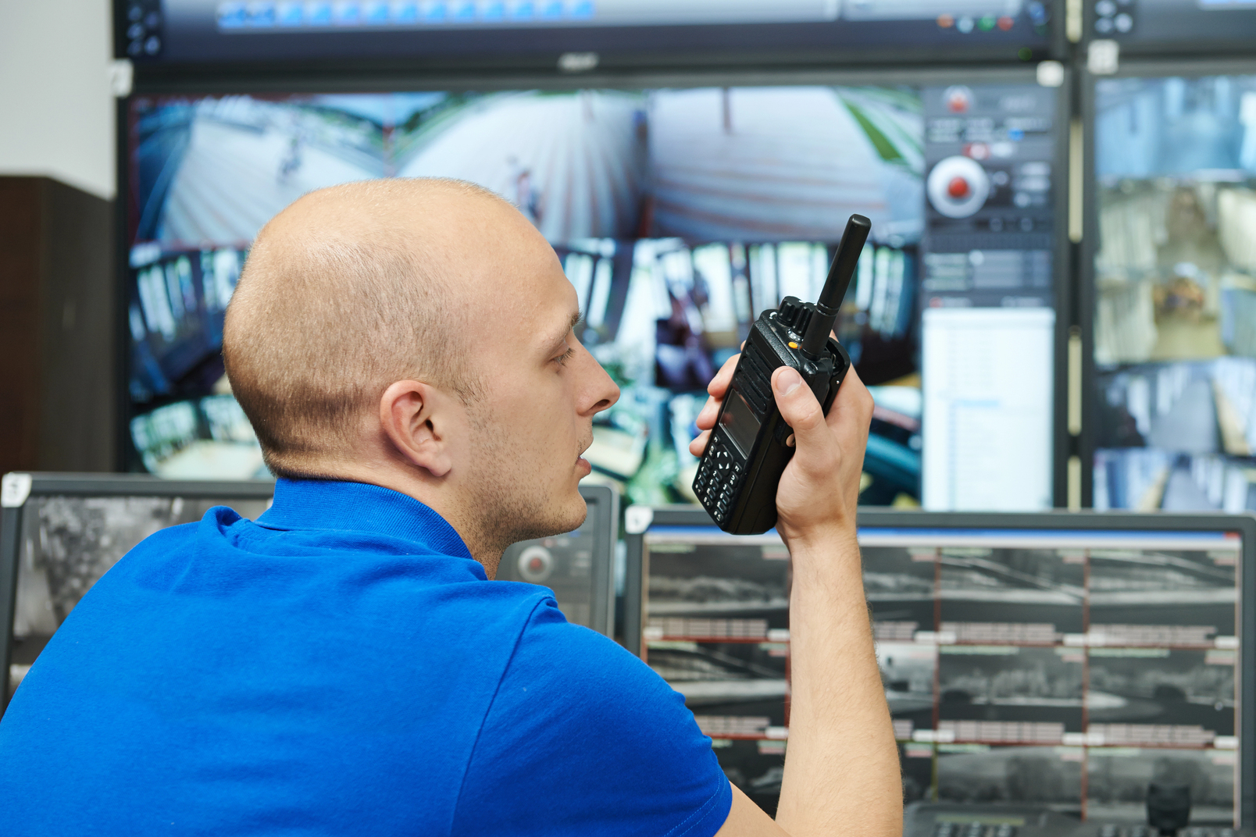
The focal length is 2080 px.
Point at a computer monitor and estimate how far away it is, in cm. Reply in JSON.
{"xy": [659, 253], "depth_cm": 233.8}
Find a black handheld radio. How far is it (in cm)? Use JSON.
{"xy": [753, 404], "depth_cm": 127.0}
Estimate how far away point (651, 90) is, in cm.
232.8
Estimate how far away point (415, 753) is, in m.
1.02
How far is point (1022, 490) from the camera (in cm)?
228.0
